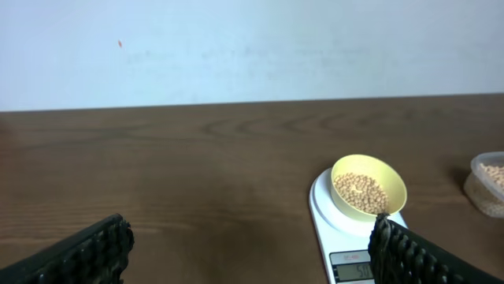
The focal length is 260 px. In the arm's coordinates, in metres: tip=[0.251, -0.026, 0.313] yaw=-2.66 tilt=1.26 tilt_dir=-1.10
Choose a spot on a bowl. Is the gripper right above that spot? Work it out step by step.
Bowl: pixel (368, 166)
Going straight down, the gripper lands: below the image
Error right in the image ~ 0.210 m
Error up in the image ~ 0.250 m
Image right, in the arm's axes = (cos(yaw), sin(yaw)) = (cos(-2.66), sin(-2.66)) = (-0.886, -0.463)
Image up, in the arm's axes = (-sin(yaw), cos(yaw)) = (0.463, -0.886)
Move = error right * image right + error up * image up = 0.210 * (-0.886, -0.463) + 0.250 * (0.463, -0.886) = (-0.070, -0.319) m
Goal = tip + move = (0.251, -0.026) + (-0.070, -0.319) = (0.181, -0.345) m
Length of the move = sqrt((-0.070)**2 + (-0.319)**2) = 0.327 m
Lined up (within 0.02 m)? 0.327 >= 0.02, so no
